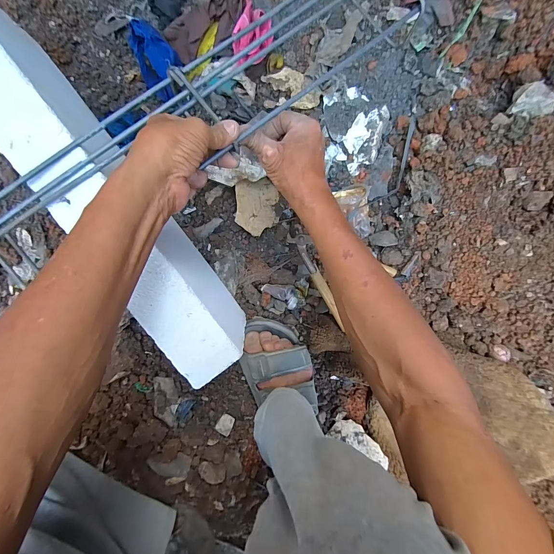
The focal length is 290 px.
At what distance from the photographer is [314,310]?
562 mm

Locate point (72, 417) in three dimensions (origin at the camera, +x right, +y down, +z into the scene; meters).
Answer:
(-0.147, 0.100, 0.208)

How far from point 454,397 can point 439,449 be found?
0.192 feet

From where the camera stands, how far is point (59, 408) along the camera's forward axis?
0.198 m

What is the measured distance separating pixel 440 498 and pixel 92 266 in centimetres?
29.9

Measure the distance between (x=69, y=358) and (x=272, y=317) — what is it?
15.01 inches

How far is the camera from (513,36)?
0.535 m

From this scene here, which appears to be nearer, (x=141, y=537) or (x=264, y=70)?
(x=141, y=537)

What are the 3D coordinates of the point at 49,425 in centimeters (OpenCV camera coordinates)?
(-15.1, 9.8, 19.3)

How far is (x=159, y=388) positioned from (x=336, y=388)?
1.095 feet

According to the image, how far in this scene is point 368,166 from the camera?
0.579 metres

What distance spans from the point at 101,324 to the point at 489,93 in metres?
0.765

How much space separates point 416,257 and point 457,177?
16.7 cm

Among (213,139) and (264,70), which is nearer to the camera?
(213,139)

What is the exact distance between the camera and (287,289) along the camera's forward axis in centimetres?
55.0

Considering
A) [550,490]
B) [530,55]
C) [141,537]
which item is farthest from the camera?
[550,490]

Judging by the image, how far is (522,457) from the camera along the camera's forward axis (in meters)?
0.594

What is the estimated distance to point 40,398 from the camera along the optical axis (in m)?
0.188

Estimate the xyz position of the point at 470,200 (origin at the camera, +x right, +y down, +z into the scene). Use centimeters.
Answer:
(35.9, -14.2, 54.1)

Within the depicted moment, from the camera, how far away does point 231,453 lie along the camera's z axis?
57.4cm

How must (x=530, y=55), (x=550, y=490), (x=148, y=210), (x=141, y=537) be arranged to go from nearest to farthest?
(x=148, y=210) < (x=141, y=537) < (x=530, y=55) < (x=550, y=490)

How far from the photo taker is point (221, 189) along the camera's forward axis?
21.59 inches
